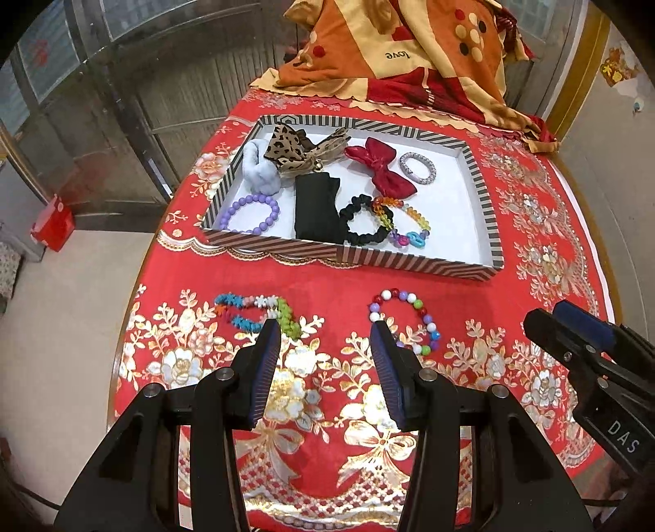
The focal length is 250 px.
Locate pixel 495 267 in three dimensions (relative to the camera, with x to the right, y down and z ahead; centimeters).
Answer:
(17.9, 0.0, 21.9)

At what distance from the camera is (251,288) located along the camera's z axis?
0.825 ft

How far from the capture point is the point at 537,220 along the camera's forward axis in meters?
0.30

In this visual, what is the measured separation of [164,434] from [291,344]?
0.577 ft

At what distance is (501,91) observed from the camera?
448mm

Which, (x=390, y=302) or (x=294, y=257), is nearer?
(x=390, y=302)

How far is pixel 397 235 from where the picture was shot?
262mm

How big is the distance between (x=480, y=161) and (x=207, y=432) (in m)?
0.49

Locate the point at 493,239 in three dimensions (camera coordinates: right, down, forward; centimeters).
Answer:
(19.6, -3.3, 24.5)

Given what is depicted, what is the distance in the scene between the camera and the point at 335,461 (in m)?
0.18

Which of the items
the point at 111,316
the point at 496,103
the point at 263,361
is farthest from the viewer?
the point at 111,316

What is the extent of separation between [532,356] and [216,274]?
38.3 cm

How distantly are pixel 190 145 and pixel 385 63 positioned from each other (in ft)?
2.89

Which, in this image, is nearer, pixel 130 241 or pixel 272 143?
pixel 272 143

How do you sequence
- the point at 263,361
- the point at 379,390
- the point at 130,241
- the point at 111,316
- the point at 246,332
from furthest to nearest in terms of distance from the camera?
the point at 130,241 > the point at 111,316 > the point at 246,332 > the point at 379,390 > the point at 263,361

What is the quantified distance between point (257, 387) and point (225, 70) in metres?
0.92

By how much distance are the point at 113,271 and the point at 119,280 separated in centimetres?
11.0

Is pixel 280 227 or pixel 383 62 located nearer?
pixel 280 227

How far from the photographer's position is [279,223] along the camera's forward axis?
284mm

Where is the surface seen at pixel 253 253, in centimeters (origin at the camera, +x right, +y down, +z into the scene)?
(-7.8, -1.6, 26.9)

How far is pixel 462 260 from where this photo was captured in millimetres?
263

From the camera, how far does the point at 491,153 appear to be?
37.3cm

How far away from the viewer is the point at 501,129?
16.27 inches
